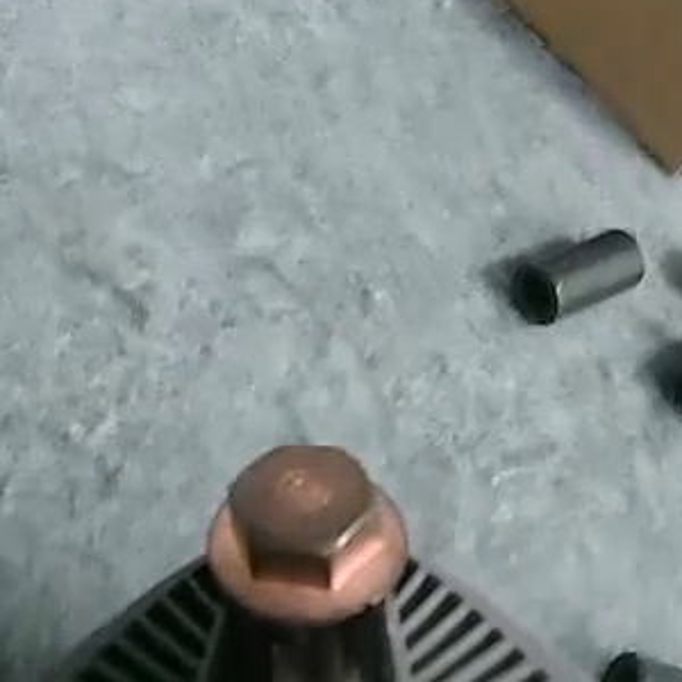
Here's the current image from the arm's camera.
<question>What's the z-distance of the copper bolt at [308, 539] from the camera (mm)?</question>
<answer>About 110 mm.</answer>
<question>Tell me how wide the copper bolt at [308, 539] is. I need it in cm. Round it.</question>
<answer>Just about 2 cm.</answer>
